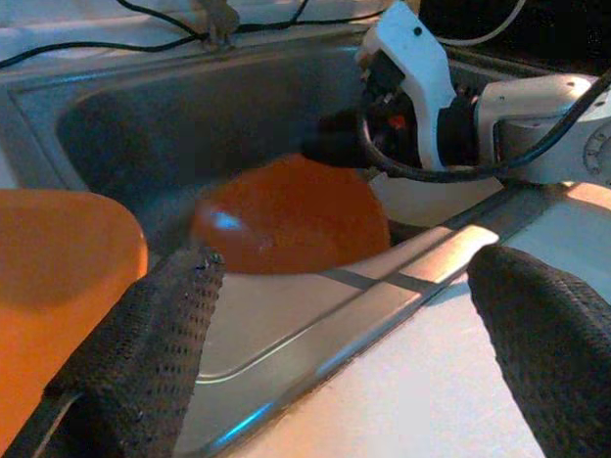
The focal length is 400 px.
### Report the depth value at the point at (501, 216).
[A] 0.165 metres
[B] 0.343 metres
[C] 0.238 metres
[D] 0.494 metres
[C] 0.238 metres

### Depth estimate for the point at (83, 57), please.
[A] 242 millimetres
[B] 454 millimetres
[B] 454 millimetres

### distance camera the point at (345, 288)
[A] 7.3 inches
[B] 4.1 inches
[A] 7.3 inches

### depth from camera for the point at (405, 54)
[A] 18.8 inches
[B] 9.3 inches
[B] 9.3 inches

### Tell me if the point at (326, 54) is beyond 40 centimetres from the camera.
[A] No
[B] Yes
[B] Yes

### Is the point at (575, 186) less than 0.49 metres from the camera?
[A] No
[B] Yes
[B] Yes

